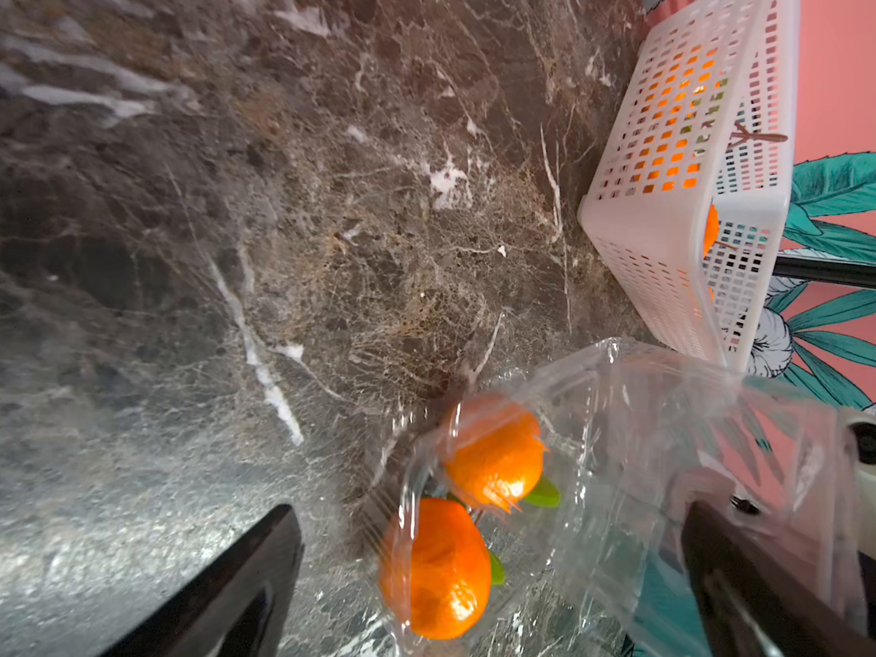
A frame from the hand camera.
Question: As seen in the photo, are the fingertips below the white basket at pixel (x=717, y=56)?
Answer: Yes.

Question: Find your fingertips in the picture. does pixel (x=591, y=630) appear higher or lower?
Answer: In the picture, pixel (x=591, y=630) appears lower than the fingertips.

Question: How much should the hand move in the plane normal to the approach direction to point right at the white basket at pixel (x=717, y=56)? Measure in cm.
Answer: It's 15.9 cm to the right and 10.6 cm up in the gripper's frame.

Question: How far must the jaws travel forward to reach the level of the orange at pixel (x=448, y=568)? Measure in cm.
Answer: 5.2 cm along the approach axis.

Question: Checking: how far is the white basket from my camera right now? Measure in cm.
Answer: Approximately 27.1 cm.

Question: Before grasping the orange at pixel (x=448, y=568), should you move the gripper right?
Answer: No.

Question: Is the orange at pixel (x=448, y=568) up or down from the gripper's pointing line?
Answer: In the tool frame, pointing straight at the orange at pixel (x=448, y=568) requires the gripper to move down.

